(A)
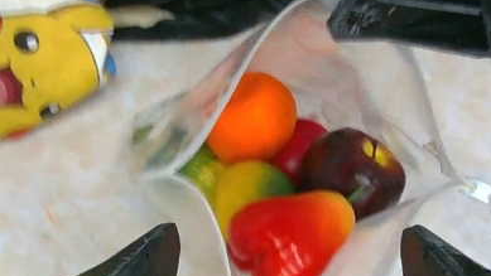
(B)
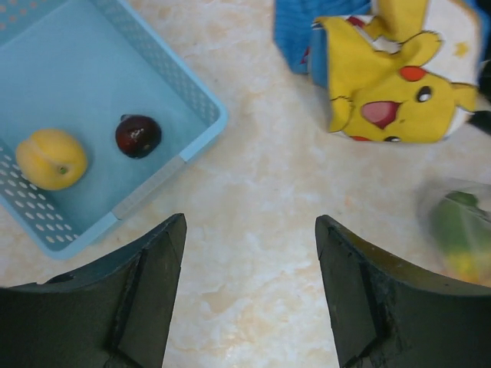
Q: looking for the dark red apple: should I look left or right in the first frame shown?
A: right
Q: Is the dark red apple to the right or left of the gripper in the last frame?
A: left
